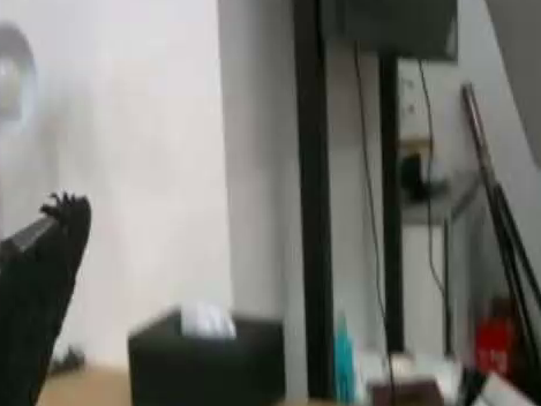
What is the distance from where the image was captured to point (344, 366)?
3.628 feet

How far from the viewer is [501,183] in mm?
2759

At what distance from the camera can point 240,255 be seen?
0.92 metres

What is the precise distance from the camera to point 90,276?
1.02 meters

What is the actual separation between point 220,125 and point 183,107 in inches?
2.77

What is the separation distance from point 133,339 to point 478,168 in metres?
2.28

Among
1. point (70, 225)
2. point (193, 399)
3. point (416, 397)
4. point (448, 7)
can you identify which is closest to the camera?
point (70, 225)

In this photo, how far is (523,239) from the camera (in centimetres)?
274.1

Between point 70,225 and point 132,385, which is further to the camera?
point 132,385

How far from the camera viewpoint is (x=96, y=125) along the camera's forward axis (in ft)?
3.21

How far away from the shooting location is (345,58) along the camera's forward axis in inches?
45.52

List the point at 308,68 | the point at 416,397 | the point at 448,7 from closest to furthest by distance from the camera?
the point at 308,68, the point at 416,397, the point at 448,7

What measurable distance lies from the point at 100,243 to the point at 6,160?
0.25m

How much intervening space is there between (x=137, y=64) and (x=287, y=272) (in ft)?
1.29

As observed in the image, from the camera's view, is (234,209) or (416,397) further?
(416,397)

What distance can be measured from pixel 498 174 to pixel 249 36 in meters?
2.17

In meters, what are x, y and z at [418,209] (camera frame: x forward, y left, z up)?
(1.893, -0.498, -0.014)

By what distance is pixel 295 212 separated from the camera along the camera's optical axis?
42.81 inches

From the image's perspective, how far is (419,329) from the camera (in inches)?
73.79

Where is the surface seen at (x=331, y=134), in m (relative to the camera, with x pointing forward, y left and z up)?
(1.085, -0.117, 0.101)

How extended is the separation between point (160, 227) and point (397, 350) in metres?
0.79

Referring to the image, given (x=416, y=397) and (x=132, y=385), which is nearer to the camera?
(x=132, y=385)

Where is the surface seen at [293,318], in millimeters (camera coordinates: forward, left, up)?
(1078, -43, -166)
